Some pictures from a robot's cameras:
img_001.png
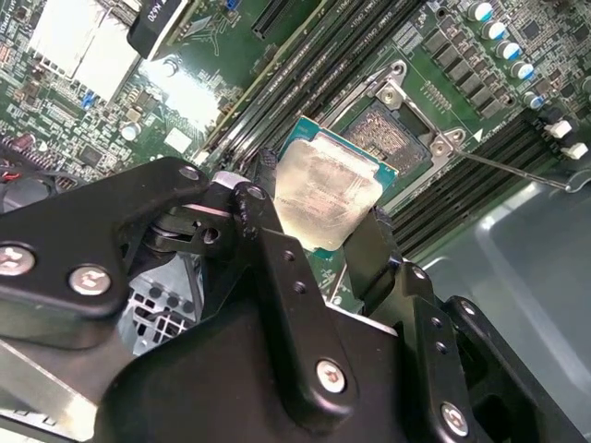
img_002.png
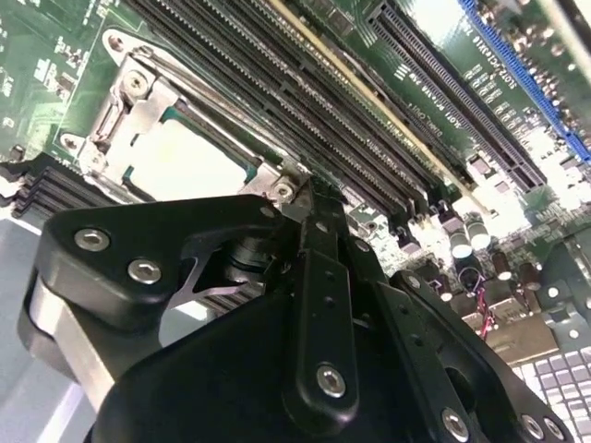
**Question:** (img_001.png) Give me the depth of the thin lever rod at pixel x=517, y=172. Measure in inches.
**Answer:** 8.9

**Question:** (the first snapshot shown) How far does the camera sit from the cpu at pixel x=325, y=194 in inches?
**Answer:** 5.7

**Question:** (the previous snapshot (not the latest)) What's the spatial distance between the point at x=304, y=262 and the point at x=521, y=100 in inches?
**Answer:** 7.5

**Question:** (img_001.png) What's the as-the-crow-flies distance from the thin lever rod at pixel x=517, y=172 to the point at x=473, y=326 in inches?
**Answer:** 6.3

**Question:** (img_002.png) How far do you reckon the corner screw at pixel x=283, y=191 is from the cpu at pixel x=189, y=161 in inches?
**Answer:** 1.7

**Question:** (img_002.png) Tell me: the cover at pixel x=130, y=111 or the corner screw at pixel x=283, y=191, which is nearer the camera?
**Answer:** cover

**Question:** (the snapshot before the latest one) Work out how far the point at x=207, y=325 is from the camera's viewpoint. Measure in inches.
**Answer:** 2.7

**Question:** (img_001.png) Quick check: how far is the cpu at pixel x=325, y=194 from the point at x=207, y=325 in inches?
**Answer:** 3.4

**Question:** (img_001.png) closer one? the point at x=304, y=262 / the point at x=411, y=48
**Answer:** point at x=304, y=262

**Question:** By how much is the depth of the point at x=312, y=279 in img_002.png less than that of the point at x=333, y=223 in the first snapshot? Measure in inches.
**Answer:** 2.6

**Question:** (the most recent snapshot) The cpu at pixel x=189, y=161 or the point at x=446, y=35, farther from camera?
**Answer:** cpu at pixel x=189, y=161

